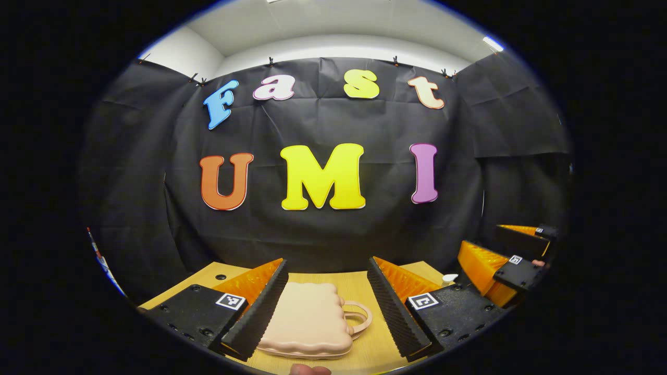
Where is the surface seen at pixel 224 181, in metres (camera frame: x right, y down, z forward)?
(-0.468, -0.039, 0.608)

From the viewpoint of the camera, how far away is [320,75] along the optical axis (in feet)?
2.124

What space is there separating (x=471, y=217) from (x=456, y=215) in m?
0.101

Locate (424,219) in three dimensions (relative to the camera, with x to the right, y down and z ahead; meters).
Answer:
(0.423, 0.154, 0.664)

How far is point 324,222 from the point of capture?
63.4 cm

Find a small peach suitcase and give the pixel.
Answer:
[307, 320]

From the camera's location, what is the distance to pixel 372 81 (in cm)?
66.7

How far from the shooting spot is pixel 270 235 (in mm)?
621

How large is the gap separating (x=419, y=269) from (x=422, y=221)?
0.833ft

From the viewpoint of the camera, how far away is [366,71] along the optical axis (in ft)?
2.175

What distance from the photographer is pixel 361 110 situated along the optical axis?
0.655 metres

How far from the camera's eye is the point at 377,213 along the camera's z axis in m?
0.648

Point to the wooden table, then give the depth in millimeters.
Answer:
(359, 284), 536 millimeters

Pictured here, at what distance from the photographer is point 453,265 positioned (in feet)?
2.098

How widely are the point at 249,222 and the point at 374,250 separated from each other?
0.548 meters

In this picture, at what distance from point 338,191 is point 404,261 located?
494 mm
